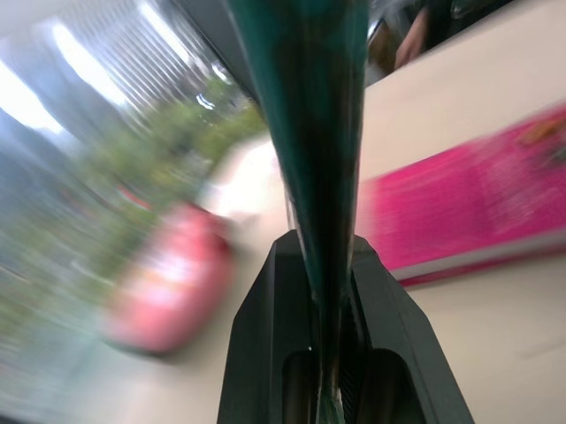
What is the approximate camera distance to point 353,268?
0.072 metres

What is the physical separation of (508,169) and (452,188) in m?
0.052

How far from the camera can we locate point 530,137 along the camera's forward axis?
32.2 cm

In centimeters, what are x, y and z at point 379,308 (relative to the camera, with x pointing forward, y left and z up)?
(6.5, -1.8, -1.8)

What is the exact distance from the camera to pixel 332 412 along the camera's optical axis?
0.074m

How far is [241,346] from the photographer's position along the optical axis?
0.061 meters

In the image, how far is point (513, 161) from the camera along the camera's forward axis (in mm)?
321

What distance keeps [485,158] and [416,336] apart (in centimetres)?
34.2

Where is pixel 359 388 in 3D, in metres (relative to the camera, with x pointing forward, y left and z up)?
(0.063, -0.014, -0.032)

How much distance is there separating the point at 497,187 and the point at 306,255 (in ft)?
1.057

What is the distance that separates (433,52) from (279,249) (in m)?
0.678

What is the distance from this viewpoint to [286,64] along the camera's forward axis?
53 mm

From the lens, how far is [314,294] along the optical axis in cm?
6.4

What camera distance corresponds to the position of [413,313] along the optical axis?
0.066 metres

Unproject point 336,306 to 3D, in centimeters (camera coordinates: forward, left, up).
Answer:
(6.4, -1.0, -1.7)

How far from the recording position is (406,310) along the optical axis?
6.6 centimetres
